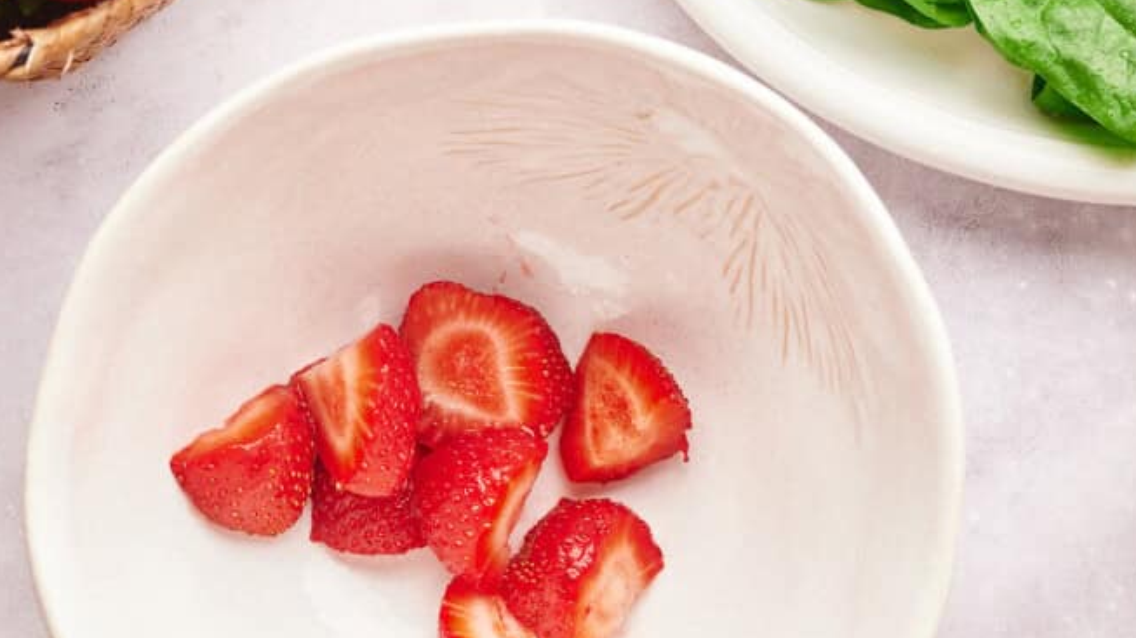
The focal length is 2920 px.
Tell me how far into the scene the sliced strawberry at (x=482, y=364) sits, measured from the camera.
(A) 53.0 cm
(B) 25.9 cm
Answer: A
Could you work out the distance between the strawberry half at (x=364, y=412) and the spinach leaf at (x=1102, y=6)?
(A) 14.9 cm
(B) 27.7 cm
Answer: A
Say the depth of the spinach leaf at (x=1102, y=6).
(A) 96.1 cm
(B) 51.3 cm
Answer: B
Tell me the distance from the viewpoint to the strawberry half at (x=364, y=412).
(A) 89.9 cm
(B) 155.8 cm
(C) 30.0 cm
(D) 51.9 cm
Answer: D
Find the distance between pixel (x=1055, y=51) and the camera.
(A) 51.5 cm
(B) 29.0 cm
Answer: A
